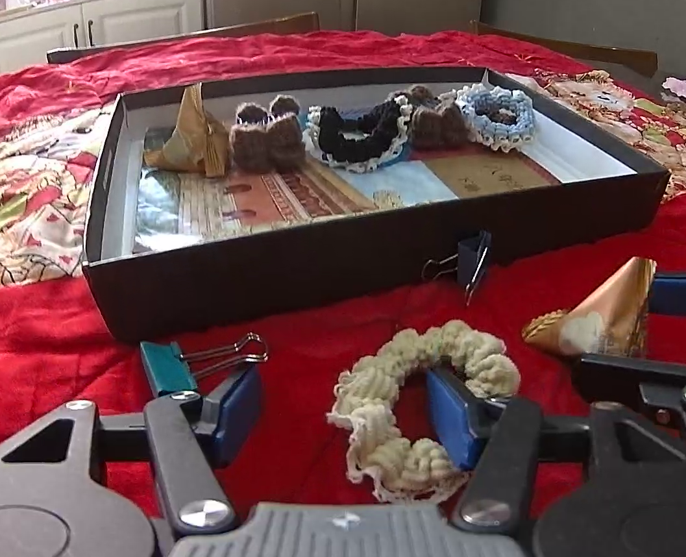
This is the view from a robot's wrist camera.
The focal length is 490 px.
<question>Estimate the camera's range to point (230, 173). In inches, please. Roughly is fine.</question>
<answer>11 inches</answer>
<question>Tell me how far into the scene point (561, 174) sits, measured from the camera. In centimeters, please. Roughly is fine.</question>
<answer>30 centimeters</answer>
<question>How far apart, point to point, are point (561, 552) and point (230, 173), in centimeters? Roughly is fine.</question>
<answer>27 centimeters</answer>
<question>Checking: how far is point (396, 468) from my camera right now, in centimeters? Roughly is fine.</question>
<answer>13 centimeters</answer>
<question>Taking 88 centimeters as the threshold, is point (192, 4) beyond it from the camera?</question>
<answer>yes</answer>
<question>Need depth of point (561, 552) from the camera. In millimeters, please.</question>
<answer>49 millimeters</answer>
